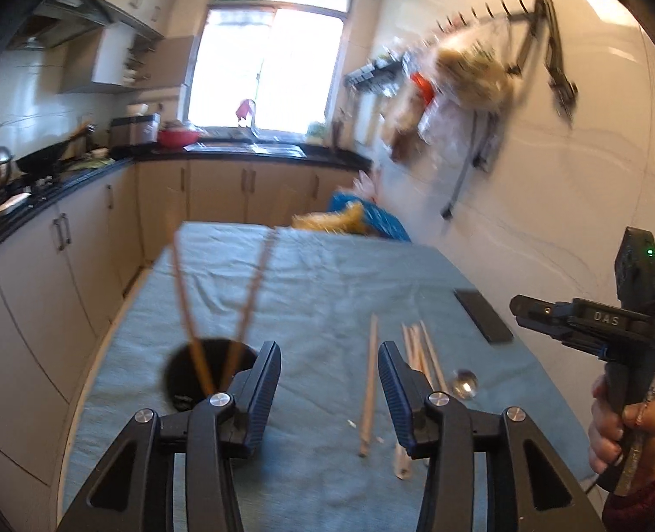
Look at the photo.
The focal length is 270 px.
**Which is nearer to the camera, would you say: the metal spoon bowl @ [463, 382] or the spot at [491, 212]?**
The metal spoon bowl @ [463, 382].

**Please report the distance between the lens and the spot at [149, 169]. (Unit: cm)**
125 centimetres.

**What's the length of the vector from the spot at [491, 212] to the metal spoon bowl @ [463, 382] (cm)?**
56 centimetres.

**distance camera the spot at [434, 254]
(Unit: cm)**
72 centimetres.

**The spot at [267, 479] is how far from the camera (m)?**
0.18 metres.

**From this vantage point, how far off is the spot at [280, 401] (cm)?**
26 centimetres.

